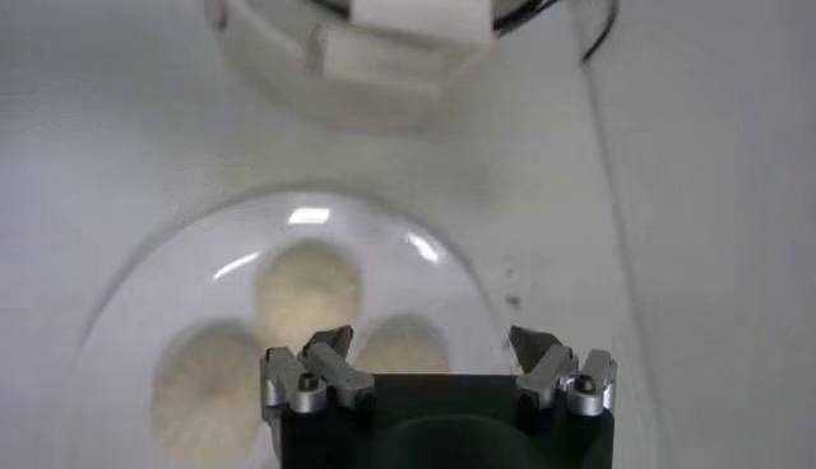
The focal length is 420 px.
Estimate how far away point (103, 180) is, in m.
0.33
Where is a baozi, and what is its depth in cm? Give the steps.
Position in the image: (307, 288)
Opposite edges: (256, 317), (355, 267)
Size in the image = √((355 − 256)² + (317 − 267)²) = 111 px
True size ≈ 8.9 cm
Distance from the camera = focal length × true size ÷ size in the image = 420 × 8.9 ÷ 111 = 33.7 cm
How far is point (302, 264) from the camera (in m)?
0.35
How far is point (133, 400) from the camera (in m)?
0.28
